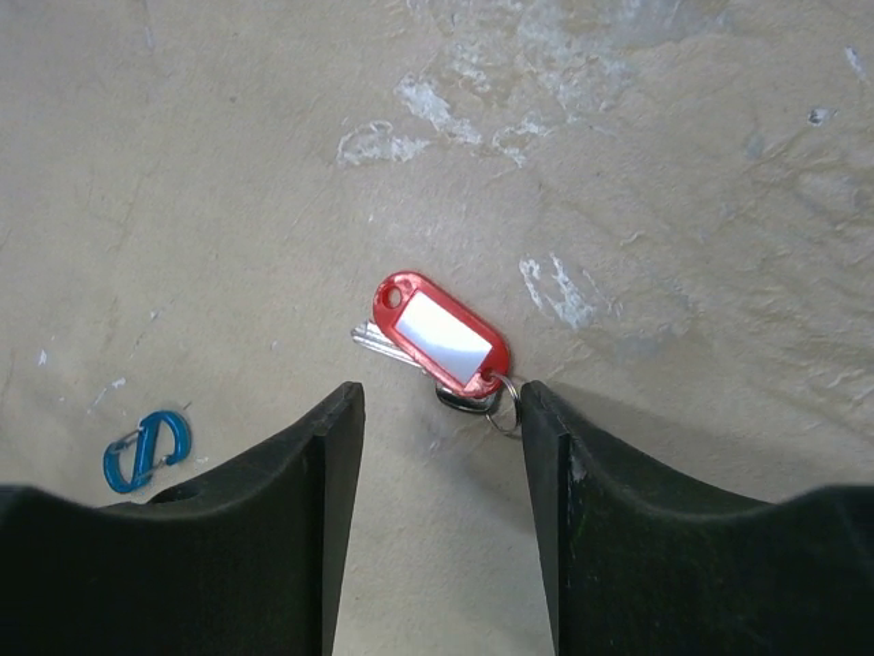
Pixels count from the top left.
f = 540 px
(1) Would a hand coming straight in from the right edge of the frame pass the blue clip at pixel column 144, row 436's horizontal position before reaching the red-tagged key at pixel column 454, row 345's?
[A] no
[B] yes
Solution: [A] no
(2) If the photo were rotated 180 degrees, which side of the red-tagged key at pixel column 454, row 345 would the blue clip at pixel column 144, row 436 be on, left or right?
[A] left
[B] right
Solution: [B] right
